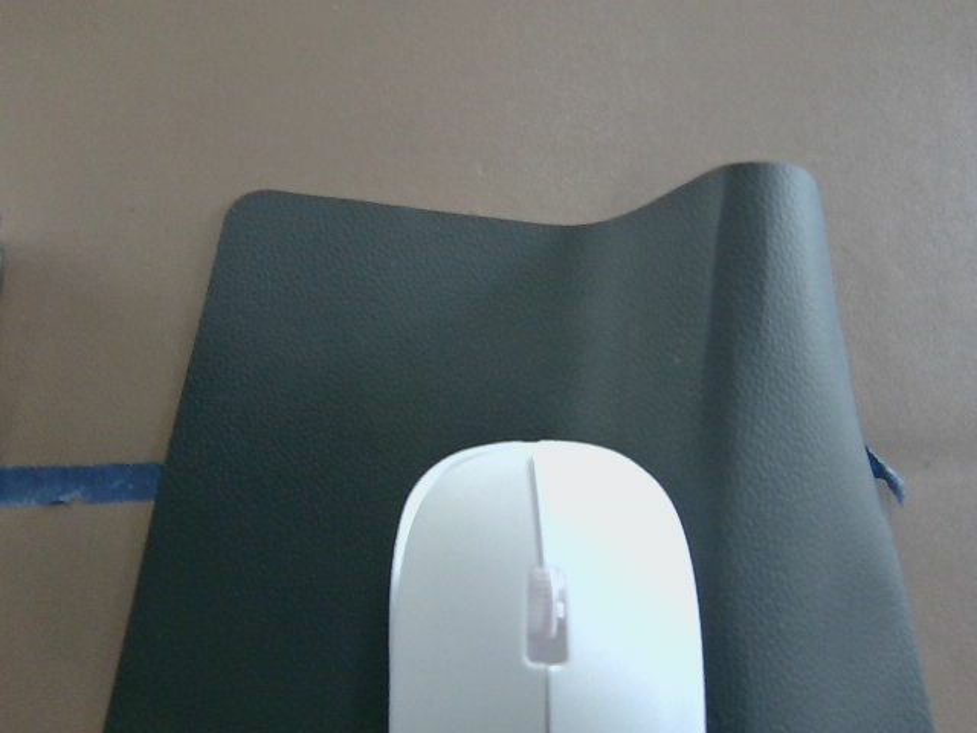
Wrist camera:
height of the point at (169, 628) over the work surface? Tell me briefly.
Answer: Its height is 0.0 centimeters.
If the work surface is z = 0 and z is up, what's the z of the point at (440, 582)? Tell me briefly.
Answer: Its height is 4.7 centimeters.
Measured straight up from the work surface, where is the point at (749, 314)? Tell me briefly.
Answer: It's 1.9 centimeters up.
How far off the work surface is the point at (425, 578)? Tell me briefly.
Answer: Its height is 4.5 centimeters.
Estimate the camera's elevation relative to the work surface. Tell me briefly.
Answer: It's 18.4 centimeters up.
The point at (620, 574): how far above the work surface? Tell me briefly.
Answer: Its height is 5.3 centimeters.
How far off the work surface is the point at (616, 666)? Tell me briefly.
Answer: Its height is 5.3 centimeters.
